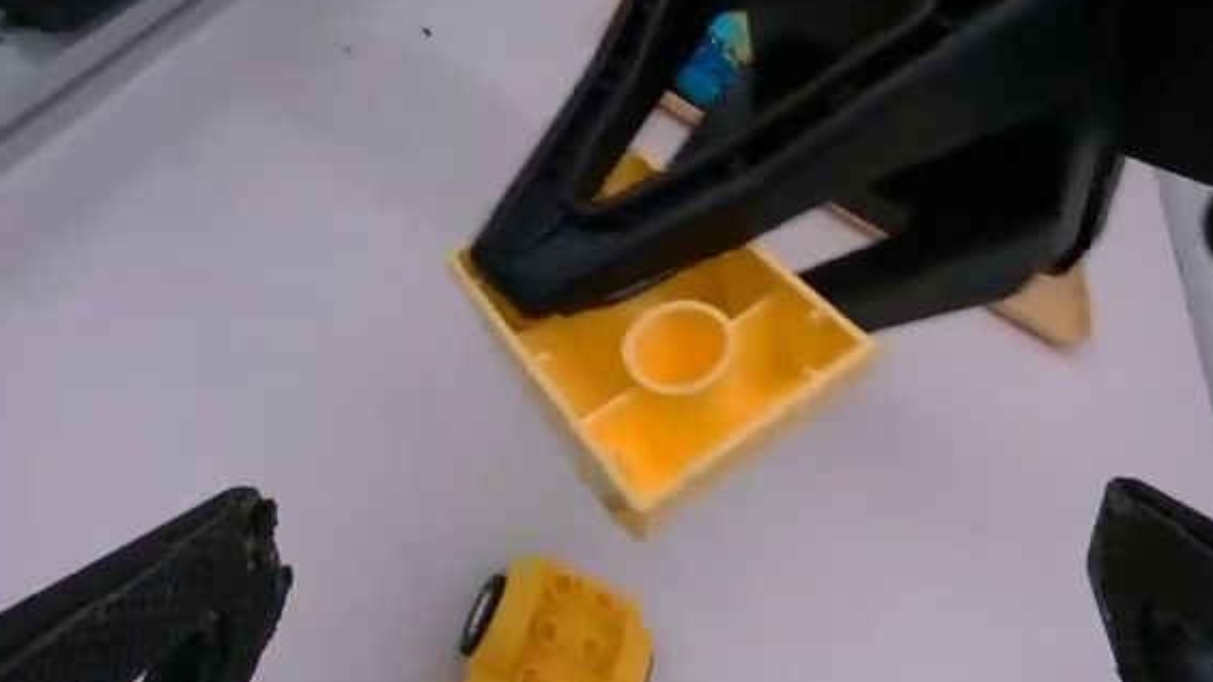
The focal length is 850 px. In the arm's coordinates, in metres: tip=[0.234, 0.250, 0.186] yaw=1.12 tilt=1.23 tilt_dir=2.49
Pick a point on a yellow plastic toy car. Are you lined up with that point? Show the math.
Yellow plastic toy car: pixel (555, 646)
Where the gripper would land if it went straight down: (686, 534)
Error right in the image ≈ 0.061 m (measured parallel to the ground, though from here the point appears left of the landing spot)
Error up in the image ≈ 0.045 m (measured parallel to the ground, though from here the point appears below the landing spot)
Image right, in the arm's axes = (cos(yaw), sin(yaw)) = (cos(1.12), sin(1.12)) = (0.436, 0.900)
Image up, in the arm's axes = (-sin(yaw), cos(yaw)) = (-0.900, 0.436)
Move = error right × image right + error up × image up = 0.061 × (0.436, 0.900) + 0.045 × (-0.900, 0.436) = (-0.014, 0.075) m
New position = tip + move = (0.234, 0.250) + (-0.014, 0.075) = (0.220, 0.325) m
Length of the move = √((-0.014)² + 0.075²) = 0.076 m
Lined up (within 0.02 m)? 0.076 ≥ 0.02, so no
